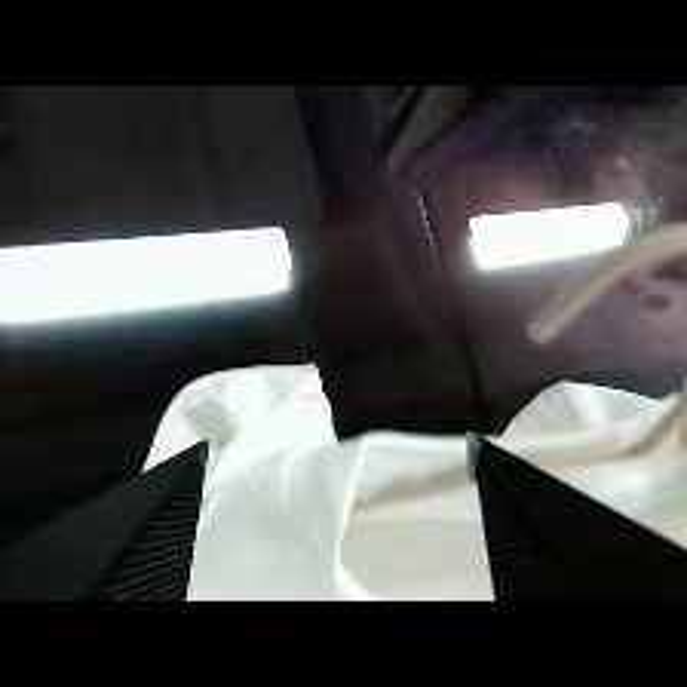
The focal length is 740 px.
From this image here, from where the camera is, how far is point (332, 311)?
0.56m

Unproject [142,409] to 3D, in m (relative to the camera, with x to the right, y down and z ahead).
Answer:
(-0.121, 0.037, 0.501)

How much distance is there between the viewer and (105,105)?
54.4 cm

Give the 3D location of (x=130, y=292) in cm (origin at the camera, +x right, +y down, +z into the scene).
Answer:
(-13.2, -4.3, 51.1)

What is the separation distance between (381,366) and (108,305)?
0.673 feet

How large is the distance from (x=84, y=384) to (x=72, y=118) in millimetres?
197

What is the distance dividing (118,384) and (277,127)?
0.24 m

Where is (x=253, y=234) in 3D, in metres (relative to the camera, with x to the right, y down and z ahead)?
(-0.051, -0.091, 0.553)

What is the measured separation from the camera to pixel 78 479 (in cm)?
47.3

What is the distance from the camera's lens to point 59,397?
0.48m

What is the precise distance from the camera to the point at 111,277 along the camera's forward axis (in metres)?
0.51

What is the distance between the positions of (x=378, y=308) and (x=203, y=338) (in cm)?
14.0

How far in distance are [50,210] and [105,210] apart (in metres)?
0.04

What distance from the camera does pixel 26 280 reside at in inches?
18.99

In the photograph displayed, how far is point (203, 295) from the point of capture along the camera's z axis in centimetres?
52.9

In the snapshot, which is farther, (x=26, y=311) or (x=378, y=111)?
(x=378, y=111)

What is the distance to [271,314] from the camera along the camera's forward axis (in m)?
0.54

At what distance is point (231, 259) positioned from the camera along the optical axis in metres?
0.54
